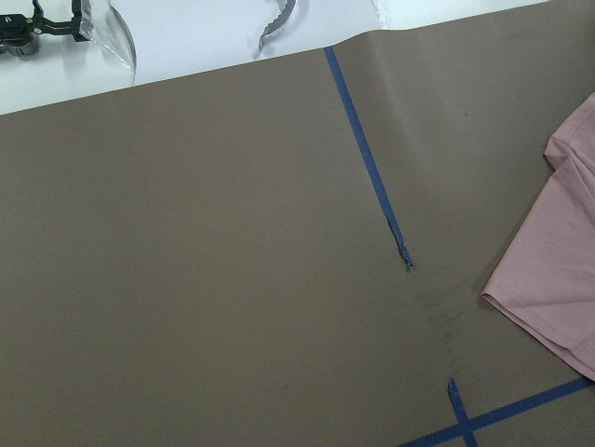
Could you check if the spot at pixel [575, 284] is closer to the camera than 19 cm?

no

camera to the spot at pixel [359, 349] distance pls
Tell me briefly.

It's 39.1 cm away.

distance from camera to the spot at pixel [256, 433]? Tell me briefly.

36.6 cm, roughly.

For this photo, is the spot at pixel [466, 173] or the spot at pixel [482, 399] closer to the camera? Tell me briefly.

The spot at pixel [482, 399] is in front.

camera to the spot at pixel [306, 89] distance pls
Tell me briefly.

45.8 cm or so.

